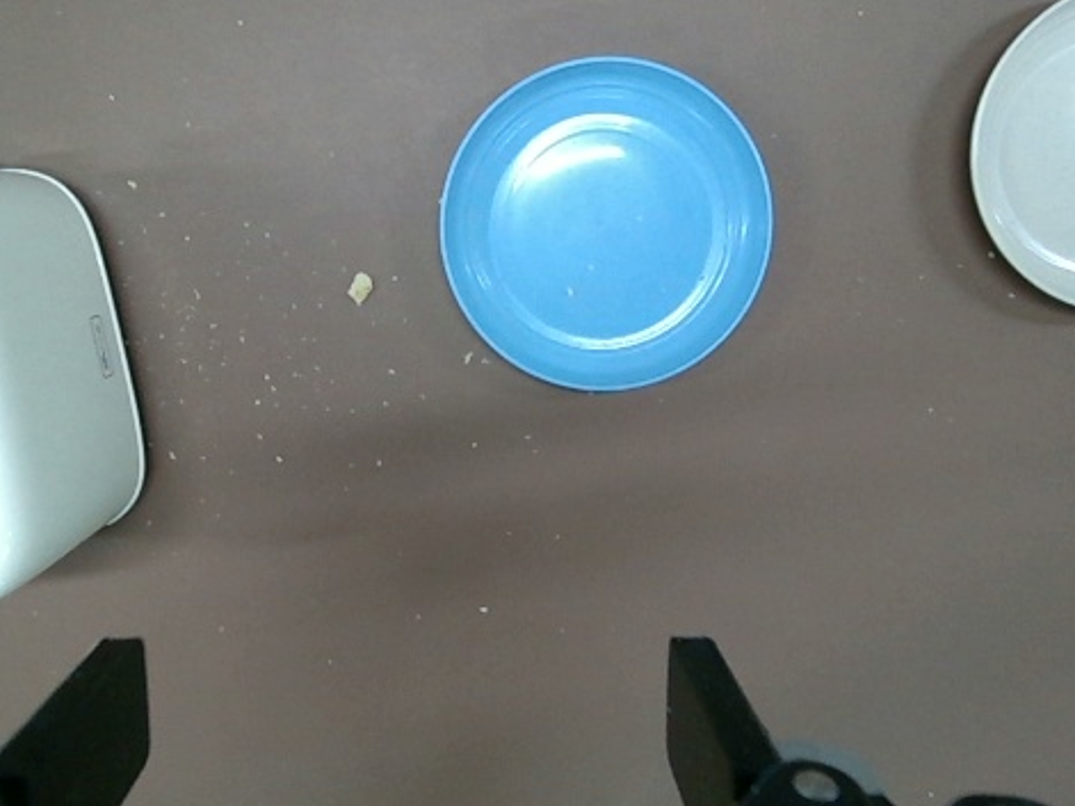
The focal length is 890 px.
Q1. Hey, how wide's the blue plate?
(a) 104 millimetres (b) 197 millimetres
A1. b

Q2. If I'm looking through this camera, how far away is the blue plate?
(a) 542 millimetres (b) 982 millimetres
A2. a

